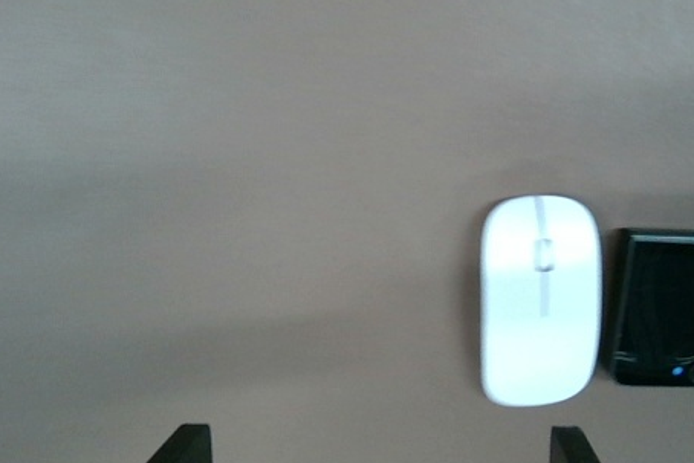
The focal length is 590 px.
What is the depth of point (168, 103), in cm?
27.5
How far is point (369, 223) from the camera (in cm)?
29.5
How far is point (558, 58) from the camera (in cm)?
28.3
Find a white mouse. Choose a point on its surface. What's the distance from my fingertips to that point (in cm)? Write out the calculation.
Where the fingertips would meet: pixel (380, 459), depth ~ 16.4 cm
White mouse: pixel (540, 243), depth ~ 28.1 cm
Ahead = object depth - fingertip depth = 28.1 - 16.4 = 11.7 cm
Right of the fingertips ~ 6.8 cm
Down from the fingertips ~ -5.8 cm
Distance = sqrt(ahead**2 + right**2 + down**2) = sqrt(11.7**2 + 6.8**2 + (-5.8)**2) = 14.7 cm
